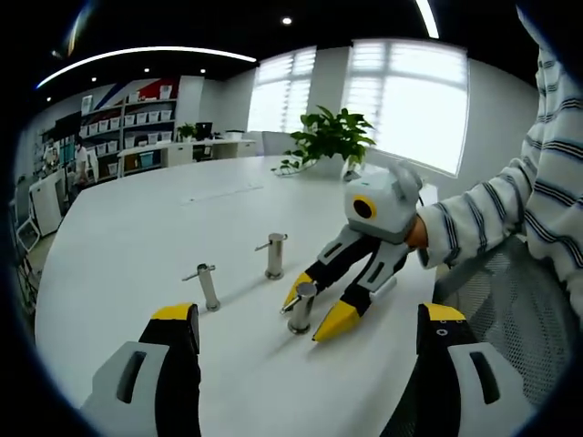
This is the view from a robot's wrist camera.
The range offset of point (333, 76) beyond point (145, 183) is 1.70 m.
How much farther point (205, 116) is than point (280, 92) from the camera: 1.16 m.
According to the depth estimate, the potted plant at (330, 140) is 0.83 m from the camera.
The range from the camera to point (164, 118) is 3.24 m.
